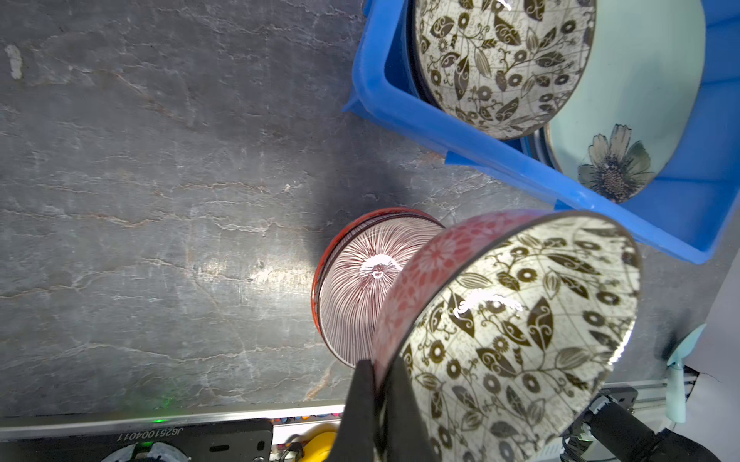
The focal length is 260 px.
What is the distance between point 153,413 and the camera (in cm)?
21.6

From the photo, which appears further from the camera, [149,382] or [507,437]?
[149,382]

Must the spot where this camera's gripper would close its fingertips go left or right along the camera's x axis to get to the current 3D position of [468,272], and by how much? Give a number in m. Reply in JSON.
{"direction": "right", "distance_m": 0.052}

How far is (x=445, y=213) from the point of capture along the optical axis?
0.261 metres

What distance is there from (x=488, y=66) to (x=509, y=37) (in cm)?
2.1

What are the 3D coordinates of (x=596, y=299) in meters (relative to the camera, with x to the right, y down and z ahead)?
(0.101, 0.031, 0.118)

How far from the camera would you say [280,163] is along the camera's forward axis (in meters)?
0.205

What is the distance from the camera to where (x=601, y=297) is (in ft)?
0.382

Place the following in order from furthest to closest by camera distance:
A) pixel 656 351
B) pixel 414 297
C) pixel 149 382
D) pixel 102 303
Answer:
pixel 656 351
pixel 149 382
pixel 102 303
pixel 414 297

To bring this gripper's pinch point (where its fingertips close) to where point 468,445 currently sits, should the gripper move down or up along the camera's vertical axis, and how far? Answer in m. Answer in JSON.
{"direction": "down", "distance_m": 0.047}

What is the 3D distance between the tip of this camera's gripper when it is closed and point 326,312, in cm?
8.9

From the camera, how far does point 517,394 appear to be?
0.443 ft

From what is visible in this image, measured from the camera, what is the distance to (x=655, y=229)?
0.210 metres

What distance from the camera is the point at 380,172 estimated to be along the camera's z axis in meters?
0.231

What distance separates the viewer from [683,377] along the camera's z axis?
1.558ft

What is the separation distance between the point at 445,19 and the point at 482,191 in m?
0.146

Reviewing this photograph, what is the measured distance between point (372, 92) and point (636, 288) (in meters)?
0.134

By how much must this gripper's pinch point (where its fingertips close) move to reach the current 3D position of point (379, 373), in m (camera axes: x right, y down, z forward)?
(0.002, -0.009, -0.013)

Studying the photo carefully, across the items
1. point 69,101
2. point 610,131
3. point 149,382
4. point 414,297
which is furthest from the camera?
point 610,131

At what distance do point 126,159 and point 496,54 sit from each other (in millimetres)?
272

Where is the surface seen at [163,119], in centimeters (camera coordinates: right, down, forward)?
(-14.4, -6.8, 17.7)

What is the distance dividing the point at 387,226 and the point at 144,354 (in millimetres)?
216

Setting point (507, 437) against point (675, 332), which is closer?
point (507, 437)

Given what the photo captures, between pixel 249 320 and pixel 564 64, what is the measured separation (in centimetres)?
29.7

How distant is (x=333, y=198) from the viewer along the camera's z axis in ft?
0.735

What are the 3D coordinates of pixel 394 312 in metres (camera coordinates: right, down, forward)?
(0.006, 0.026, 0.085)

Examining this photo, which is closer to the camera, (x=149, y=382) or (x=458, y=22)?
(x=458, y=22)
